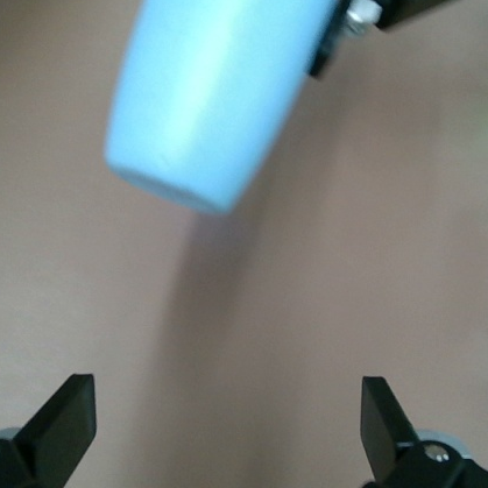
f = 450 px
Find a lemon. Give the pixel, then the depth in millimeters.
lemon not visible
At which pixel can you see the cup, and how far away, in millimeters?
(214, 64), 179 millimetres
